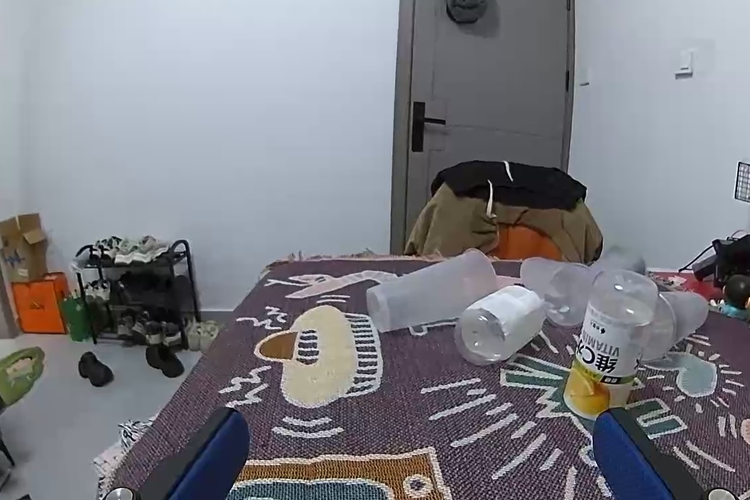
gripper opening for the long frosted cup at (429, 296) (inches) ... 2.7
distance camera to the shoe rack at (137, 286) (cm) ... 169.7
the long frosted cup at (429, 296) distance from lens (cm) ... 50.3
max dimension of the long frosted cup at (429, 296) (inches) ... 6.5
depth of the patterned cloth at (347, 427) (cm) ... 33.1
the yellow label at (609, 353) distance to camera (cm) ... 31.8
